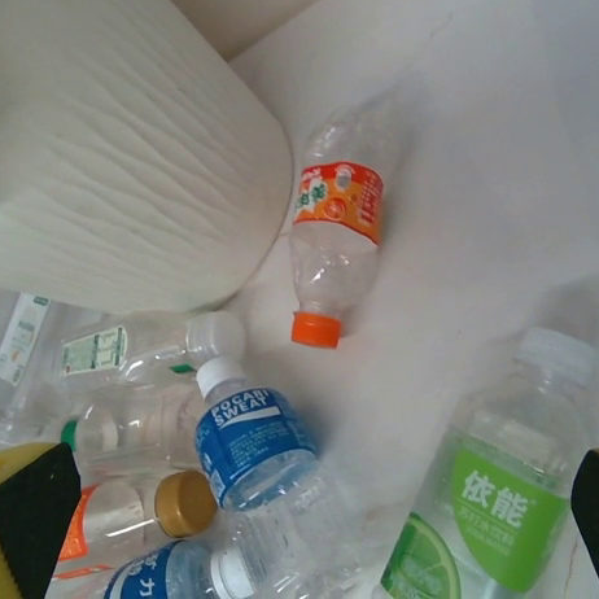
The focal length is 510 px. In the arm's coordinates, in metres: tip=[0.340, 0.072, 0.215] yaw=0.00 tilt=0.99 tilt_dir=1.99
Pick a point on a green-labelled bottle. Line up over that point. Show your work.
Green-labelled bottle: at (502, 495)
Where the gripper would land: (510, 490)
Offset right in the picture ≈ -0.003 m
Offset up in the picture ≈ -0.001 m
Picture right, in the arm's axes = (cos(yaw), sin(yaw)) = (cos(0.00), sin(0.00)) = (1.000, 0.000)
Picture up, in the arm's axes = (-sin(yaw), cos(yaw)) = (0.000, 1.000)
Move = offset right × picture right + offset up × picture up = -0.003 × (1.000, 0.000) + (-0.001) × (0.000, 1.000) = (-0.003, -0.001) m
New position = tip + move = (0.340, 0.072) + (-0.003, -0.001) = (0.337, 0.071) m
Length of the move = √((-0.003)² + (-0.001)²) = 0.003 m
Lined up to begin with (within 0.02 m)? 0.003 < 0.02, so yes
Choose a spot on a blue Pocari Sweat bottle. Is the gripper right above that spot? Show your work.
Blue Pocari Sweat bottle: at (253, 447)
Where the gripper would land: (510, 490)
Offset right in the picture ≈ -0.133 m
Offset up in the picture ≈ 0.023 m
Picture right, in the arm's axes = (cos(yaw), sin(yaw)) = (cos(0.00), sin(0.00)) = (1.000, 0.000)
Picture up, in the arm's axes = (-sin(yaw), cos(yaw)) = (0.000, 1.000)
Move = offset right × picture right + offset up × picture up = -0.133 × (1.000, 0.000) + 0.023 × (0.000, 1.000) = (-0.133, 0.023) m
New position = tip + move = (0.340, 0.072) + (-0.133, 0.023) = (0.207, 0.095) m
Length of the move = √((-0.133)² + 0.023²) = 0.135 m
Lined up (within 0.02 m)? 0.135 ≥ 0.02, so no
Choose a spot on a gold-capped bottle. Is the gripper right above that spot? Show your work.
Gold-capped bottle: at (152, 508)
Where the gripper would land: (510, 490)
Offset right in the picture ≈ -0.232 m
Offset up in the picture ≈ -0.009 m
Picture right, in the arm's axes = (cos(yaw), sin(yaw)) = (cos(0.00), sin(0.00)) = (1.000, 0.000)
Picture up, in the arm's axes = (-sin(yaw), cos(yaw)) = (0.000, 1.000)
Move = offset right × picture right + offset up × picture up = -0.232 × (1.000, 0.000) + (-0.009) × (0.000, 1.000) = (-0.232, -0.009) m
New position = tip + move = (0.340, 0.072) + (-0.232, -0.009) = (0.108, 0.063) m
Length of the move = √((-0.232)² + (-0.009)²) = 0.232 m
Lined up (within 0.02 m)? 0.232 ≥ 0.02, so no
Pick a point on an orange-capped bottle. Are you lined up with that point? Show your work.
Orange-capped bottle: at (333, 223)
Where the gripper would land: (510, 490)
Offset right in the picture ≈ -0.083 m
Offset up in the picture ≈ 0.150 m
Picture right, in the arm's axes = (cos(yaw), sin(yaw)) = (cos(0.00), sin(0.00)) = (1.000, 0.000)
Picture up, in the arm's axes = (-sin(yaw), cos(yaw)) = (0.000, 1.000)
Move = offset right × picture right + offset up × picture up = -0.083 × (1.000, 0.000) + 0.150 × (0.000, 1.000) = (-0.083, 0.150) m
New position = tip + move = (0.340, 0.072) + (-0.083, 0.150) = (0.257, 0.222) m
Length of the move = √((-0.083)² + 0.150²) = 0.171 m
Lined up (within 0.02 m)? 0.171 ≥ 0.02, so no
